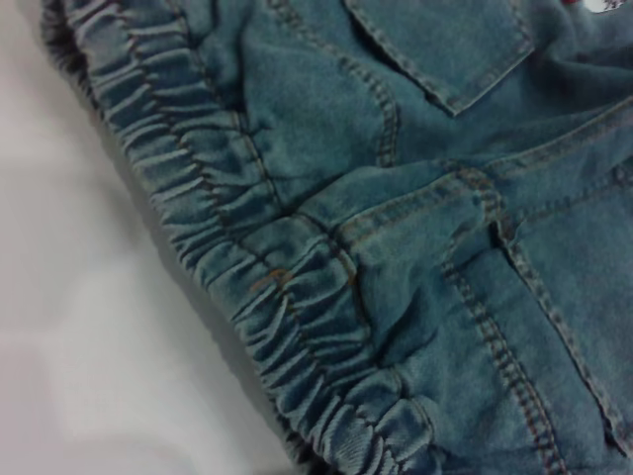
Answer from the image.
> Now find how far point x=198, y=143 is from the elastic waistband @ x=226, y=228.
The direct distance between the elastic waistband @ x=226, y=228 and point x=198, y=143 works out to 1.3 inches.
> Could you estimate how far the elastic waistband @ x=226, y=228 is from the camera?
Judging by eye, the elastic waistband @ x=226, y=228 is 8.4 inches from the camera.
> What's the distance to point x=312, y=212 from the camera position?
Looking through the camera, point x=312, y=212 is about 8.8 inches away.
